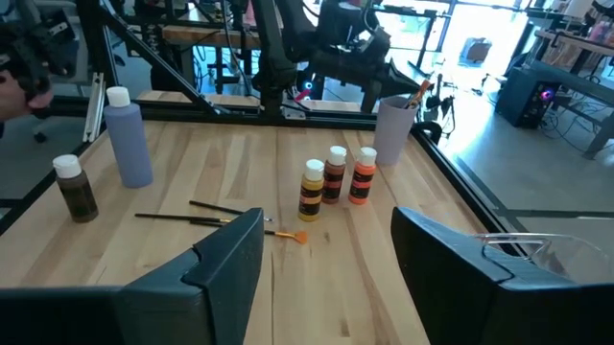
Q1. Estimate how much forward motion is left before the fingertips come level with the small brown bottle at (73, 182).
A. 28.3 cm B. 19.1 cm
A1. A

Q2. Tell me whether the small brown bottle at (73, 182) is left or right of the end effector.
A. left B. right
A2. A

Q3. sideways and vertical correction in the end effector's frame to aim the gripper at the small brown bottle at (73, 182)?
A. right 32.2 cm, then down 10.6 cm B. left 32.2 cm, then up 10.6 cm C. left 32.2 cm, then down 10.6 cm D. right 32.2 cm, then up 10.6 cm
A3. C

